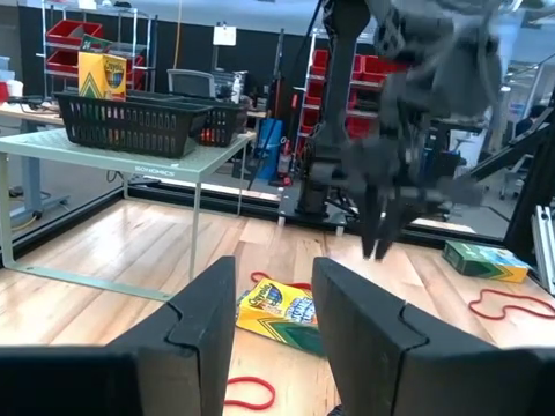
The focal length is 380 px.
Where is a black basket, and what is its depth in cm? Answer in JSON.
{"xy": [142, 127], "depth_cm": 39.3}
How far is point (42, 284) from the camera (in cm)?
41.6
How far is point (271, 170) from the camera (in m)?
3.63
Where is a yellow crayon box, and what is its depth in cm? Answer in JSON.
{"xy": [276, 313], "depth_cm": 37.7}
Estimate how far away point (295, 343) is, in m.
0.36
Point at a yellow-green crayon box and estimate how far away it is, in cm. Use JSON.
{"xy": [482, 261], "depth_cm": 57.3}
